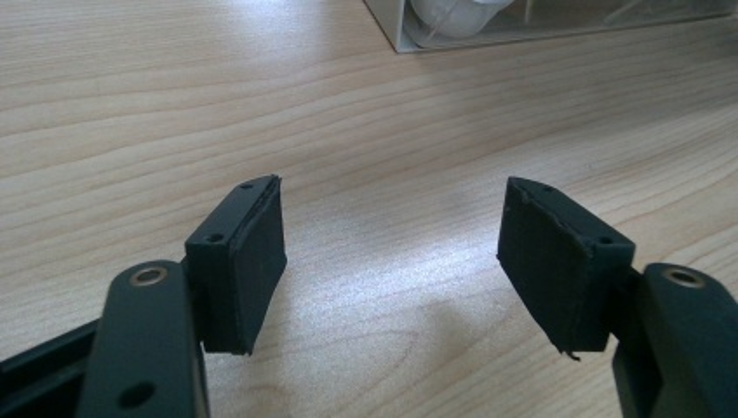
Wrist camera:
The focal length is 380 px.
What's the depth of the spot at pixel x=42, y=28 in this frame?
~6.5 in

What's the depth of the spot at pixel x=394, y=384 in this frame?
~4.2 in

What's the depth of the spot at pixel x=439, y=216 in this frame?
~5.4 in

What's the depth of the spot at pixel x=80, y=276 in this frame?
~4.4 in

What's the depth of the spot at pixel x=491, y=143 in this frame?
~6.4 in

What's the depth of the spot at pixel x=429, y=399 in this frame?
~4.1 in

